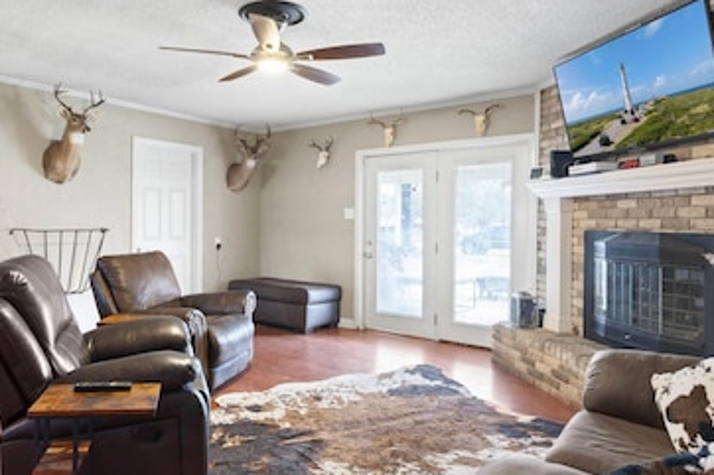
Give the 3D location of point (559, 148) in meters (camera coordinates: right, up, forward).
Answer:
(1.55, 0.71, 4.54)

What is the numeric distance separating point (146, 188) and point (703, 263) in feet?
15.2

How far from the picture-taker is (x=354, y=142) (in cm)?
604

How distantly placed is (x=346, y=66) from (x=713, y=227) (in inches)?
98.0

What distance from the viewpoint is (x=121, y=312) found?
12.3 ft

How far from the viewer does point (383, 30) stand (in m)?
3.39

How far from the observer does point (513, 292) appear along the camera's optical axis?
513cm

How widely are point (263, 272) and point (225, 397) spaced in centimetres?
336

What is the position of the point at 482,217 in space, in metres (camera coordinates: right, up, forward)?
(1.13, 0.19, 5.33)

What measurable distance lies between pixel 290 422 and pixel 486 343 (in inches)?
106

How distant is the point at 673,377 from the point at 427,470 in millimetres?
1125

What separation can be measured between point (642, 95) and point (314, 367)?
290 cm

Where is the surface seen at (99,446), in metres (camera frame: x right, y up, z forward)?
(-0.98, -0.79, 1.95)

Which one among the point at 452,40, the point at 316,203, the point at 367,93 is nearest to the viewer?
the point at 452,40

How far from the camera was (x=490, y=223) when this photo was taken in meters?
5.29

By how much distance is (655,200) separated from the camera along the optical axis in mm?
3661

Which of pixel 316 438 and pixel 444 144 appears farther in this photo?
pixel 444 144

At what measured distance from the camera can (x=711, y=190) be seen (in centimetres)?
330

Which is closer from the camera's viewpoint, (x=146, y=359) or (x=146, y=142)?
(x=146, y=359)

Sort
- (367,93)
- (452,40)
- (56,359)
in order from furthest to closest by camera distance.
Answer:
(367,93) > (452,40) > (56,359)

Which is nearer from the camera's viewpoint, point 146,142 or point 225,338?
point 225,338

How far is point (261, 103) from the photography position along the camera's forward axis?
524cm

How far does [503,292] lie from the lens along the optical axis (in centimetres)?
525
